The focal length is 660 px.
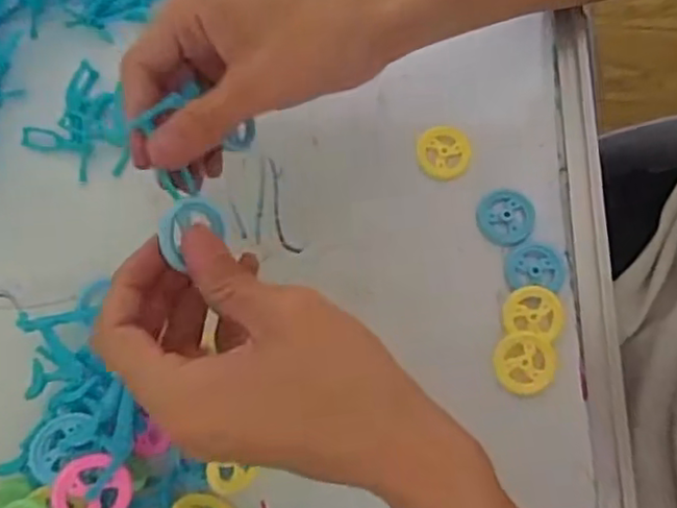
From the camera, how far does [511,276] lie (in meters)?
0.33

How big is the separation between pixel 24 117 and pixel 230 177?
12.6cm

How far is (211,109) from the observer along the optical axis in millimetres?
265

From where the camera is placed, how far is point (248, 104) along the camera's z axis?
26.9cm

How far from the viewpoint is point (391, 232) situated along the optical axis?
361 millimetres

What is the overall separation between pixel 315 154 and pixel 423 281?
0.298 ft

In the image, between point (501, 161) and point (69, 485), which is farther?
point (501, 161)

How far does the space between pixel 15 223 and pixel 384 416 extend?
9.66 inches

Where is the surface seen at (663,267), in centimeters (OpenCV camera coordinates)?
(19.7, 0.8, 38.5)

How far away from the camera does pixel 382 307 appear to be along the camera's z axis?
0.35 meters

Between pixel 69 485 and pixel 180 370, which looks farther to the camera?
pixel 69 485

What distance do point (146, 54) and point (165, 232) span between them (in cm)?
7.7

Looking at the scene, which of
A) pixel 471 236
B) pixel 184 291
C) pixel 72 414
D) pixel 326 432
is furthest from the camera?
pixel 471 236

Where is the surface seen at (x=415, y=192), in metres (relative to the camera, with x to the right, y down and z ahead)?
(0.043, -0.035, 0.365)

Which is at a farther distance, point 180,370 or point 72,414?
point 72,414

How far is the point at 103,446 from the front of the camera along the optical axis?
289 millimetres

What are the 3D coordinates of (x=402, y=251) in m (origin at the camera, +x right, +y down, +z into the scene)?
(0.036, -0.001, 0.360)

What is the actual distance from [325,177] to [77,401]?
0.528ft

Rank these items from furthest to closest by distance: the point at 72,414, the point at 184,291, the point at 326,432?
the point at 72,414 > the point at 184,291 > the point at 326,432

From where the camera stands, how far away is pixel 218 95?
0.881ft

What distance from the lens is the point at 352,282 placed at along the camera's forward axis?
1.170 ft

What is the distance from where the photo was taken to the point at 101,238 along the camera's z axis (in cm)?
36.4

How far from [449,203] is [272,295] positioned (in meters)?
0.16
